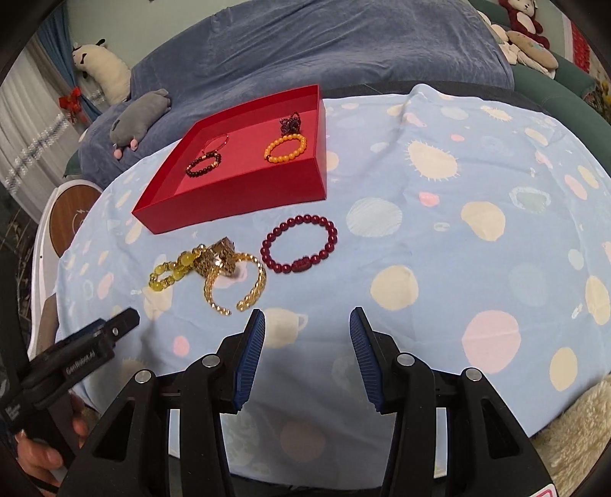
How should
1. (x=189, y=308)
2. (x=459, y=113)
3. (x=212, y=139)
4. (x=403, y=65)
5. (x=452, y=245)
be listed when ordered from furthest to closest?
(x=403, y=65)
(x=212, y=139)
(x=459, y=113)
(x=189, y=308)
(x=452, y=245)

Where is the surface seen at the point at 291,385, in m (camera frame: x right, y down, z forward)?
(-0.010, 0.084, 0.139)

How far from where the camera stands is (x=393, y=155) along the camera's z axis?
8.68 inches

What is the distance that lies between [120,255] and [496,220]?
1.531 feet

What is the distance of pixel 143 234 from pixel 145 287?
106mm

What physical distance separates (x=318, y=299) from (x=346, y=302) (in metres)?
0.020

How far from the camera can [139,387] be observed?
0.056m

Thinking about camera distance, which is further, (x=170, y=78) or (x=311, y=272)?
(x=170, y=78)

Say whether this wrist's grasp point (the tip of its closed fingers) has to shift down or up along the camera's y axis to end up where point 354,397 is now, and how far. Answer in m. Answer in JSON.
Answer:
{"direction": "down", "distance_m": 0.049}

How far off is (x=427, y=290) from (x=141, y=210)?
30.5cm

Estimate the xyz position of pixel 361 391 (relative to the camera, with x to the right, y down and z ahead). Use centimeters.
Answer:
(3.4, 8.2, 12.6)

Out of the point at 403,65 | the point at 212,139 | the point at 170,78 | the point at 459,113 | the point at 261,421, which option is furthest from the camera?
the point at 170,78

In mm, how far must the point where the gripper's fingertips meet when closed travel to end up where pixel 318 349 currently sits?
32

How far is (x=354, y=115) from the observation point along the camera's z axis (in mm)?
310

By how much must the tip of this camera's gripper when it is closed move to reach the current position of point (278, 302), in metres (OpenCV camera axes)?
(-0.023, -0.002, 0.046)

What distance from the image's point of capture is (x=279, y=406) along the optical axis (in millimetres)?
133

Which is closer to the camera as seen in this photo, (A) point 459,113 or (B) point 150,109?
(A) point 459,113

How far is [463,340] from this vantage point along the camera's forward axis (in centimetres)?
12.3

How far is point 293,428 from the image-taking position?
0.122 m

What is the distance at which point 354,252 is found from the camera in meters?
0.181

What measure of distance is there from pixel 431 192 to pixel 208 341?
0.234m

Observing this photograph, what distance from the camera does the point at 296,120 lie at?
299 mm

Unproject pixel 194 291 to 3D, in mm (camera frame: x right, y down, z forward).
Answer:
(-105, 32, 203)

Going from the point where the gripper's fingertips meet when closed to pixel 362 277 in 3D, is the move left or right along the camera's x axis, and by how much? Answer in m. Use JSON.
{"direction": "right", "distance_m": 0.040}

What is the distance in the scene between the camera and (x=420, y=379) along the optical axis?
0.065 meters

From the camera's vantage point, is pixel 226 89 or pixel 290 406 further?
pixel 226 89

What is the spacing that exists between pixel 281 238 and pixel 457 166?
201mm
